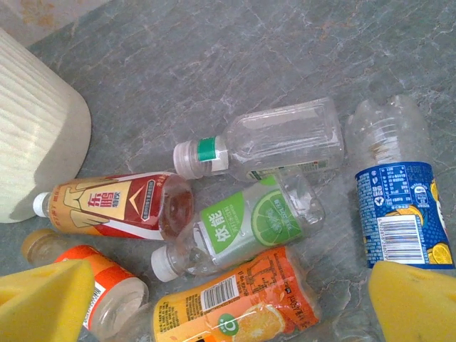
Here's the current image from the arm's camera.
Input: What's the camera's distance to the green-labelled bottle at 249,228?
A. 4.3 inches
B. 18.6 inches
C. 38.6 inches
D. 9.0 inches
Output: D
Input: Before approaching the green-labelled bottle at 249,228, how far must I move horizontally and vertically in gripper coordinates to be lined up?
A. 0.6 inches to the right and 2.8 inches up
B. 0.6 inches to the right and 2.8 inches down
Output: B
